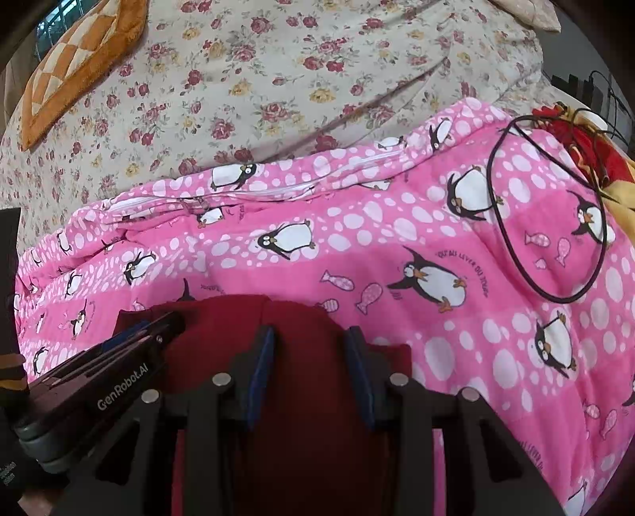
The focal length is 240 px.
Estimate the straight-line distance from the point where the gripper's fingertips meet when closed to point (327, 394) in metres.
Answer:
0.035

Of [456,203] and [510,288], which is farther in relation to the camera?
[456,203]

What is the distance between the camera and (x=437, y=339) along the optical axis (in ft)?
0.382

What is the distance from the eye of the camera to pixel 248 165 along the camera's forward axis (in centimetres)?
23.8

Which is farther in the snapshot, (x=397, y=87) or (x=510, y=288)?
(x=397, y=87)

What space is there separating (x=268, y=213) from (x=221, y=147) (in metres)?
0.096

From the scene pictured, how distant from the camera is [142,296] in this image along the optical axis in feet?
0.645

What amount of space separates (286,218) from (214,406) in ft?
0.643

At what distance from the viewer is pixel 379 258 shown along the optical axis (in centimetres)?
16.8

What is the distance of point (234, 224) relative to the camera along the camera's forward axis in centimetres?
24.0

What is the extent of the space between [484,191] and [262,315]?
199 millimetres

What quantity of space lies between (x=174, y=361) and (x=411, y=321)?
14.5 centimetres

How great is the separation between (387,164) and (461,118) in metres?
0.121

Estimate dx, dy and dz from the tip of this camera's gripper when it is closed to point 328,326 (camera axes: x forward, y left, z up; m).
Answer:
(0.000, -0.011, 0.006)

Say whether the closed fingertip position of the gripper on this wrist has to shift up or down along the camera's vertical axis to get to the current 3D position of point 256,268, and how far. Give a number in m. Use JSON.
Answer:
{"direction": "up", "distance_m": 0.039}

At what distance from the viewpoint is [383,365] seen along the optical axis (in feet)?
0.288

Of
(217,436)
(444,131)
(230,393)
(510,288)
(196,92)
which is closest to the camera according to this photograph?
(217,436)

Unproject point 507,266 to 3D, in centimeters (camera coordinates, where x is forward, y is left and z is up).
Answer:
(13.5, -14.8, 0.3)

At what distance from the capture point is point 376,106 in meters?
0.218

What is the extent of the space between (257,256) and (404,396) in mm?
162

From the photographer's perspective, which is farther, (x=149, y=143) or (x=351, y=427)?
(x=149, y=143)

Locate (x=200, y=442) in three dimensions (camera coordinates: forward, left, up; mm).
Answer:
(49, 29, -46)

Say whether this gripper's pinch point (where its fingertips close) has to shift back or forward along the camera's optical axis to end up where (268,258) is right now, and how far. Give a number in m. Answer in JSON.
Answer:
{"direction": "forward", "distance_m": 0.068}

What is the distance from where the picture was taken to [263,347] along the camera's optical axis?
0.102 metres

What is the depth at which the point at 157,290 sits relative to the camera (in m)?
0.196

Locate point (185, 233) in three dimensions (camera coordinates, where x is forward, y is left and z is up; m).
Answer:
(0.239, 0.132, 0.040)

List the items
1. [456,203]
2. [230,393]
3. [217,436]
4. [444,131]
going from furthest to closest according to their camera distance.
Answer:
[444,131] → [456,203] → [230,393] → [217,436]
